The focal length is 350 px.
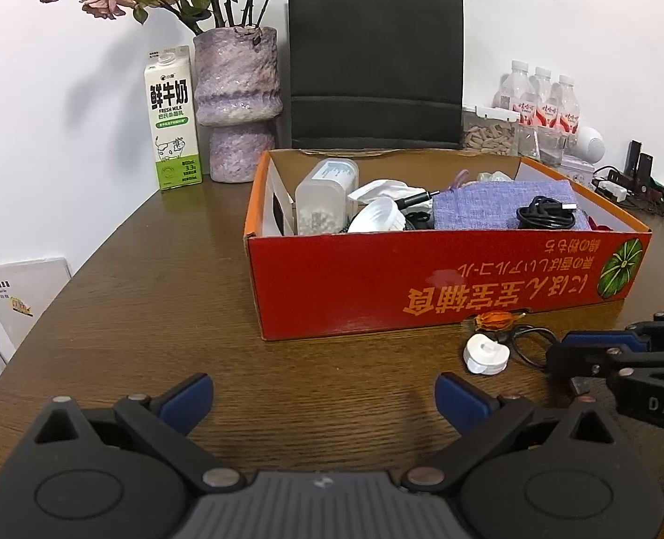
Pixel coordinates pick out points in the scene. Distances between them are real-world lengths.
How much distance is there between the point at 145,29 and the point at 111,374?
1.982ft

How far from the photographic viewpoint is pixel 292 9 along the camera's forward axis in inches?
15.40

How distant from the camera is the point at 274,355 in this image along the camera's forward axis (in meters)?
0.202

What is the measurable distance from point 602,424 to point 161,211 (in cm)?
48.7

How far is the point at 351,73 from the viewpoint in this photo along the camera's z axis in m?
0.443

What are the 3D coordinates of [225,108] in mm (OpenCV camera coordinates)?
(-147, -227, 437)

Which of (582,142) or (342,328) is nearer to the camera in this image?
(342,328)

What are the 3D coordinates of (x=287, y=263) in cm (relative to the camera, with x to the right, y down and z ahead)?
(-2.3, -0.3, 18.0)

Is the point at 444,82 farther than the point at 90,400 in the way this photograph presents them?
Yes

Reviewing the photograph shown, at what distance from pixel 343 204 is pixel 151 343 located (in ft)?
0.599

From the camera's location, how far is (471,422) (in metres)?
0.103

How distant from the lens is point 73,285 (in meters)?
0.272

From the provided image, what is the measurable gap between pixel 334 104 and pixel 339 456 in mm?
454

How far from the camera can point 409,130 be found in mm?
484

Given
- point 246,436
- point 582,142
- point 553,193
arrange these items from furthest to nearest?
point 582,142 > point 553,193 > point 246,436

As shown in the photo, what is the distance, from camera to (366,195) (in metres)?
0.251

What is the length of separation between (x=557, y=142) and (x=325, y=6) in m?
0.481

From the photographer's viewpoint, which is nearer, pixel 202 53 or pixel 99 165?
pixel 202 53

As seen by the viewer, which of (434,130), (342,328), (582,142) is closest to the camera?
(342,328)

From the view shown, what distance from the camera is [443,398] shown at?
12.8 centimetres

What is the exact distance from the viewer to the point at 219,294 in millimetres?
257

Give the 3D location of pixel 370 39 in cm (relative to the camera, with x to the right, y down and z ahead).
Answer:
(5.5, -32.9, 41.8)

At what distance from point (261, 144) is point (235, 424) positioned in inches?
17.14
